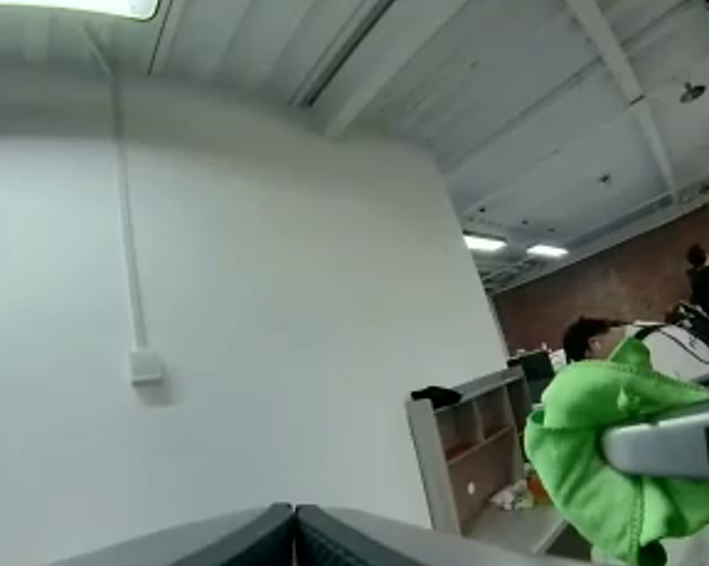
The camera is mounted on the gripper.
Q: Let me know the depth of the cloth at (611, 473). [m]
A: It's roughly 0.16m from the lens.
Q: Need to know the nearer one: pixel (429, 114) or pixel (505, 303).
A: It looks like pixel (429, 114) is nearer.
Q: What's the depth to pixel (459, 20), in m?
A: Somewhere near 1.60m.
